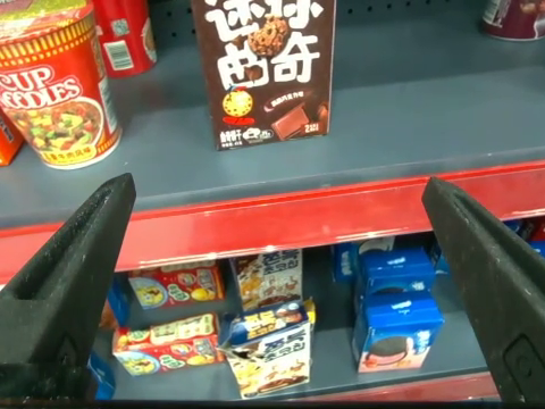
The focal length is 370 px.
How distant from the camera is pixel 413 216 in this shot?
27.3 cm

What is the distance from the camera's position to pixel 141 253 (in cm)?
26.0

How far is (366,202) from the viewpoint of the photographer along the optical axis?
26.8cm

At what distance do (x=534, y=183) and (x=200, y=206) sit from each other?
23.8cm

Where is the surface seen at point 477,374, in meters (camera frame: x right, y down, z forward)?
(0.303, 0.252, 0.565)

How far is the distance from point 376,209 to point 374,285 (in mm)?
290

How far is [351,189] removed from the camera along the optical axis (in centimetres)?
26.4

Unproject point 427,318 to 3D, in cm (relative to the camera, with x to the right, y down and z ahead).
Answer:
(19.8, 14.6, 48.7)

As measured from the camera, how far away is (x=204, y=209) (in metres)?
0.257

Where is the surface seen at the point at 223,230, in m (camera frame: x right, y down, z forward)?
(-0.035, 0.018, 0.262)

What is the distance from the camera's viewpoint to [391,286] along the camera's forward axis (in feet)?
1.736

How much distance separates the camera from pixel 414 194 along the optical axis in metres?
0.270

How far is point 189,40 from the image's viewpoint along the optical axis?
0.467 m

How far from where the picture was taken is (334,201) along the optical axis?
0.866ft
